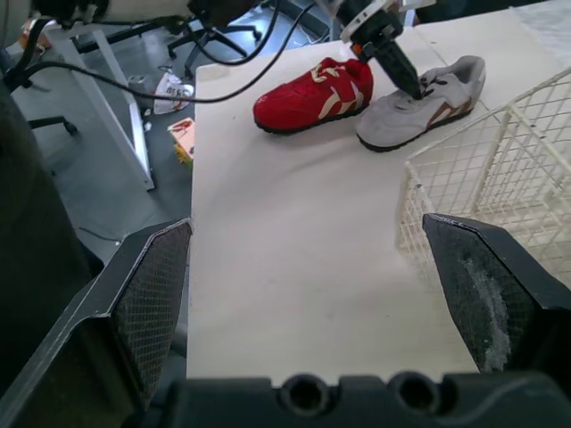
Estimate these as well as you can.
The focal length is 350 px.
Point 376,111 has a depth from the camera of 16.5 inches.
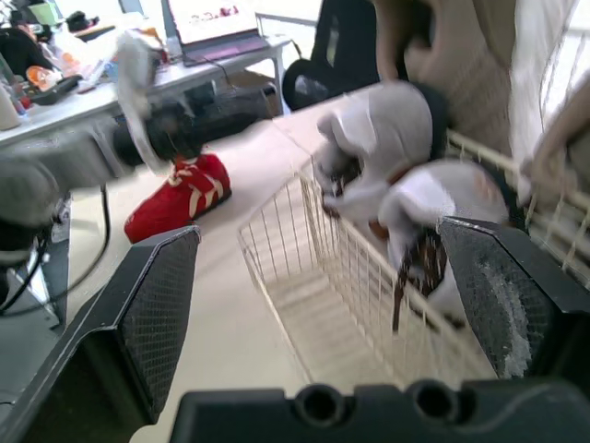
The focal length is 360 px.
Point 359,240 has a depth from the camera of 8.8 inches.
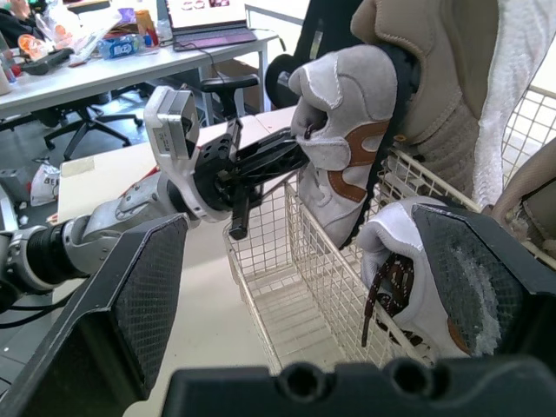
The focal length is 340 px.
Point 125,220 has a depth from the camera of 11.7 inches.
